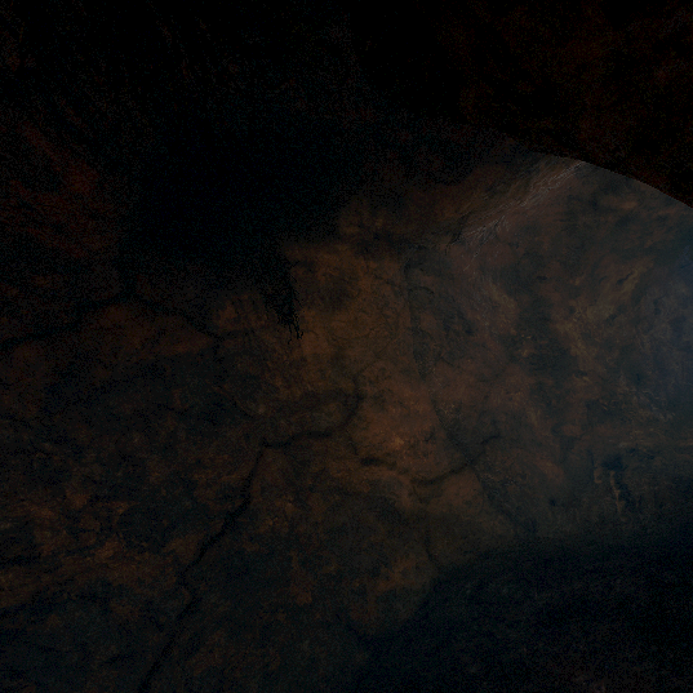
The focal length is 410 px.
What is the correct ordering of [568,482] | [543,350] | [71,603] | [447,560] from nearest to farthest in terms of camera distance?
[71,603], [447,560], [568,482], [543,350]

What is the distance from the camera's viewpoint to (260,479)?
4.90 m

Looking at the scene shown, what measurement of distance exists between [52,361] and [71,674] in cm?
289

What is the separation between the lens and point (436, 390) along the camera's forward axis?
7.15 metres

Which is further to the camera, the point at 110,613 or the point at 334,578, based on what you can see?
the point at 334,578

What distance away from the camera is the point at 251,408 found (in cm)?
526

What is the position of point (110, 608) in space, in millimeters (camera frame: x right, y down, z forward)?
(-2370, 2642, 4254)

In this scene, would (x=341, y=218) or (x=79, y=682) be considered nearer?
(x=79, y=682)

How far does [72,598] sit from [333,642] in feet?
8.49

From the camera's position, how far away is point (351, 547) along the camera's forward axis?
5.13 meters

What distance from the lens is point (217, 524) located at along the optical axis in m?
4.69

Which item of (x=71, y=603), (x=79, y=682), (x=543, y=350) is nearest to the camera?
(x=79, y=682)

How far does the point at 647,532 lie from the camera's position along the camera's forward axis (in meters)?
4.63

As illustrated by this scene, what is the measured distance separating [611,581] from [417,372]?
3.86 metres

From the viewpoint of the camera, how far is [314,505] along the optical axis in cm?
520

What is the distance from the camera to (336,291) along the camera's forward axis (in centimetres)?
595

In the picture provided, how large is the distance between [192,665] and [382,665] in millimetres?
1844

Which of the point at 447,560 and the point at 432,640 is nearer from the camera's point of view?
the point at 432,640

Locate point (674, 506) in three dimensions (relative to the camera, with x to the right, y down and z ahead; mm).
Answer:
(3927, 1916, 4670)

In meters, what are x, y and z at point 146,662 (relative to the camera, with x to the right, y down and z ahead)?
(-1.92, 3.05, 4.04)

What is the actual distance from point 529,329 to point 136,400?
7.30 meters

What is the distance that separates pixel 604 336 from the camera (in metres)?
9.74

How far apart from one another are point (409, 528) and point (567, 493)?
8.77 ft
